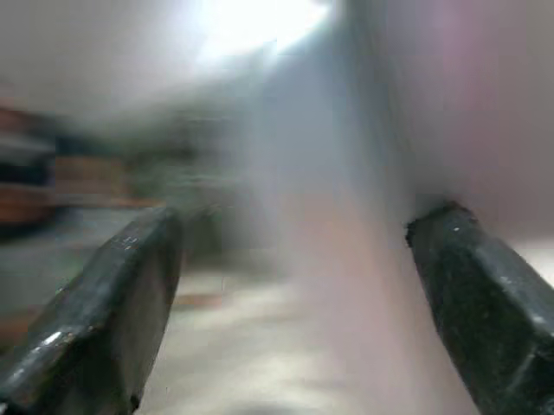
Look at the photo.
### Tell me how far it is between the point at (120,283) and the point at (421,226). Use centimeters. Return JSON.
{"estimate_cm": 6.9}

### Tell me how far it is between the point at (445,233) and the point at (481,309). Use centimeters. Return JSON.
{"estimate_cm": 1.8}

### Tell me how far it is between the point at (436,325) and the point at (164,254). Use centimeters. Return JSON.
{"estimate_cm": 6.7}

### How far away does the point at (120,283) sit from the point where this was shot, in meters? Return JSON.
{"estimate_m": 0.062}

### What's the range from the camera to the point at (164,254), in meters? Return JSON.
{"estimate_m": 0.079}

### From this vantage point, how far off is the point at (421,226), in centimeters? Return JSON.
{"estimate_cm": 8.8}

